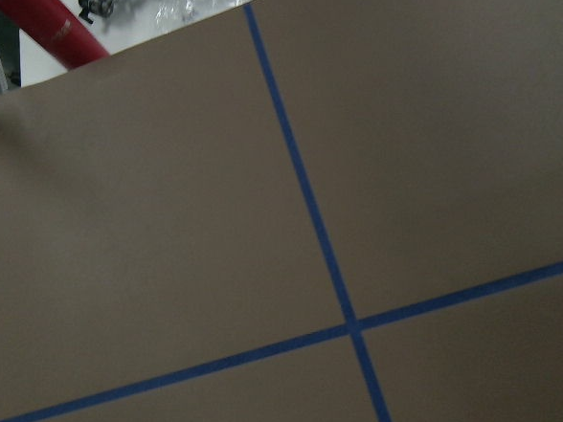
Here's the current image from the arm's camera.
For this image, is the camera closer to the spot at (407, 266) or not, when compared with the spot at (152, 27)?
Yes.
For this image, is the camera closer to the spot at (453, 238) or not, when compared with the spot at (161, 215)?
Yes.
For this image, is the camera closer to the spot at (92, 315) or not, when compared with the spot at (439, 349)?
No.
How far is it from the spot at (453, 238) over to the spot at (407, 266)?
~4.7 cm.
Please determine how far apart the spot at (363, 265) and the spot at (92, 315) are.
~27.4 cm.
